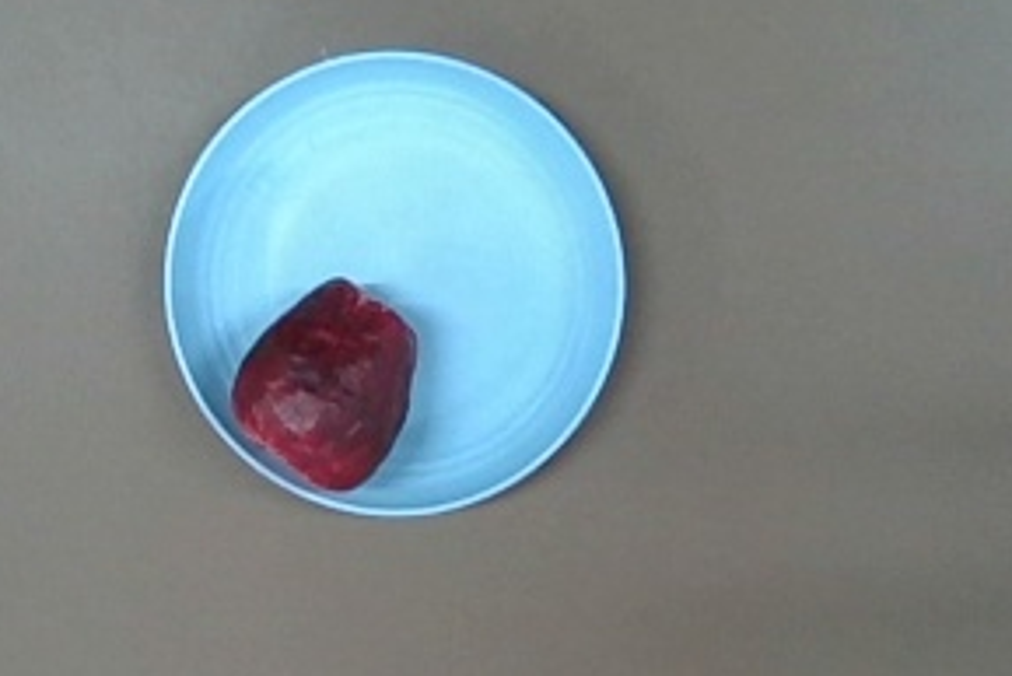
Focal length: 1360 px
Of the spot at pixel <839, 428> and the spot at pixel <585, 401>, the spot at pixel <585, 401> is higher.
